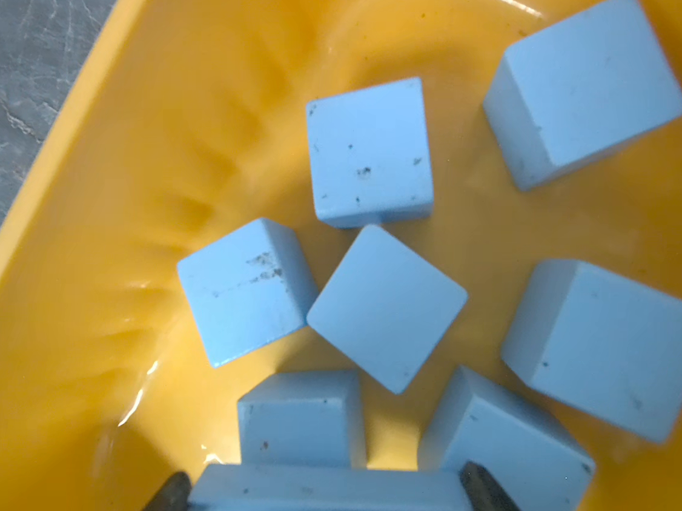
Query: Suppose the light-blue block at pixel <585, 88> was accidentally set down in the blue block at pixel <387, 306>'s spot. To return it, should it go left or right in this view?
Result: Right
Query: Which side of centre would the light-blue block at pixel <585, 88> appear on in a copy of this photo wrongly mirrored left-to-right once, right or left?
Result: Left
